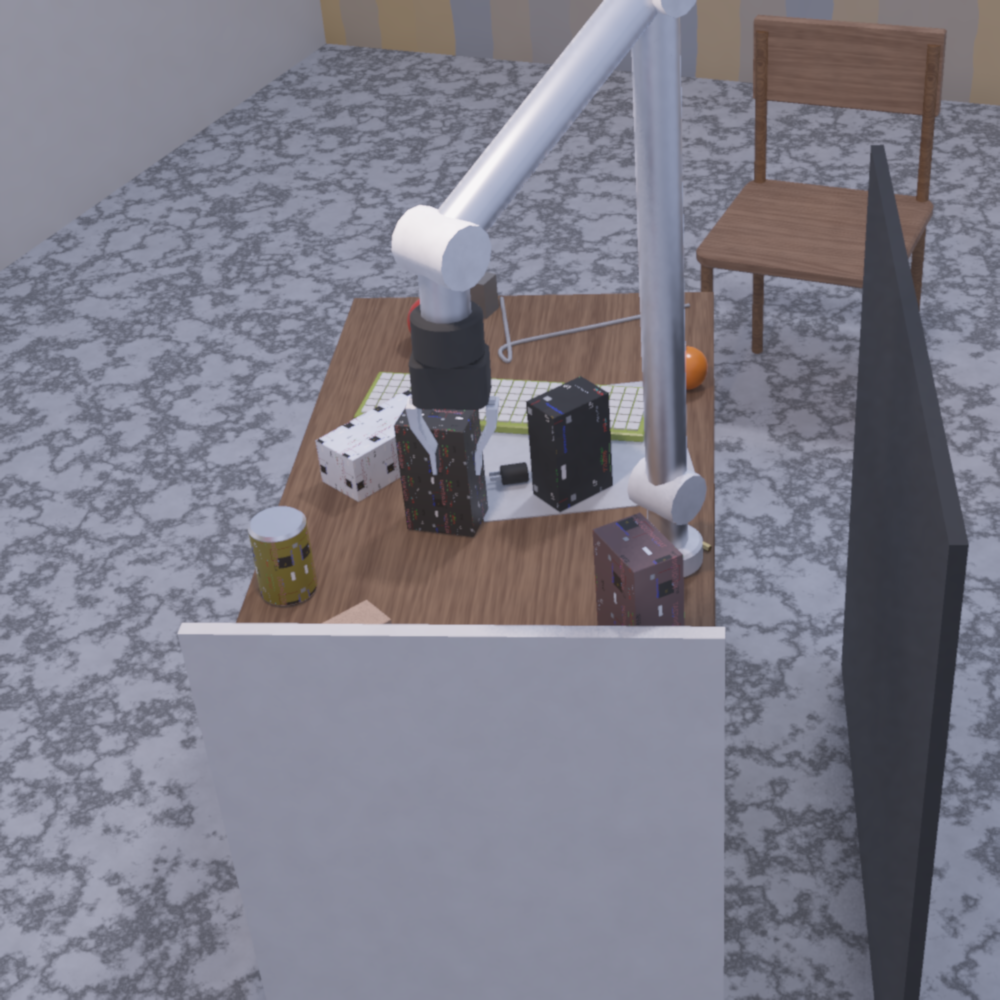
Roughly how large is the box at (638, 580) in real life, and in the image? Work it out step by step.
Actual size ≈ 13.3 cm
Endpoints: (638, 513), (638, 625)
Size in pixels = 625 − 513 = 112 px
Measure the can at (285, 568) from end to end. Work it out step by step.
Actual size ≈ 12.6 cm
Endpoints: (273, 507), (292, 604)
Size in pixels = √((292 − 273)² + (604 − 507)²) = 99 px
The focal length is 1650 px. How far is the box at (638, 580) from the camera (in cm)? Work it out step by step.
Depth = focal length × actual size / size in pixels = 1650 × 13.3 / 112 = 195.9 cm
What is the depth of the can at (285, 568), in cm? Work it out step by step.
Depth = focal length × actual size / size in pixels = 1650 × 12.6 / 99 = 210.0 cm
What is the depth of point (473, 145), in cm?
533.8
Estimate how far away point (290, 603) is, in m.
2.11
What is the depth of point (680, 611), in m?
1.90
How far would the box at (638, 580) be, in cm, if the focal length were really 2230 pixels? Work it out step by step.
Depth = focal length × actual size / size in pixels = 2230 × 13.3 / 112 = 264.8 cm
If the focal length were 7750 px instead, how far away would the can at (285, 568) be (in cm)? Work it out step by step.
Depth = focal length × actual size / size in pixels = 7750 × 12.6 / 99 = 986.4 cm
